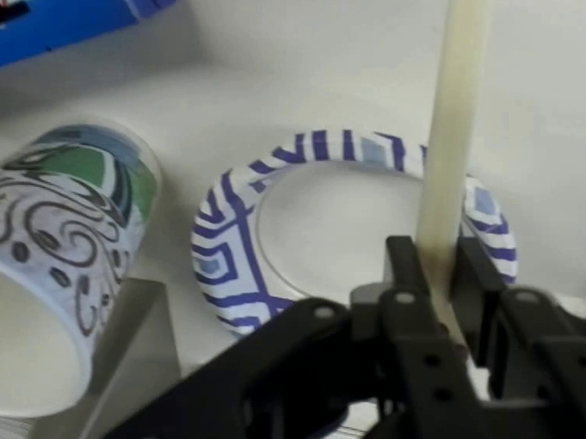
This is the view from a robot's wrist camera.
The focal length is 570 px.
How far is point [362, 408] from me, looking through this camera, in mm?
It's 363 millimeters away.
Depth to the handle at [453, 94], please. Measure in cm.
It's roughly 15.3 centimeters from the lens.
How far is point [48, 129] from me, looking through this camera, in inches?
I'd estimate 11.2 inches.
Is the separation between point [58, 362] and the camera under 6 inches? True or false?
false
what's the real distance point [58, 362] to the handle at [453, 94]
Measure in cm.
Around 17.3 centimeters, point to point.
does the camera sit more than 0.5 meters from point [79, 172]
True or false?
false
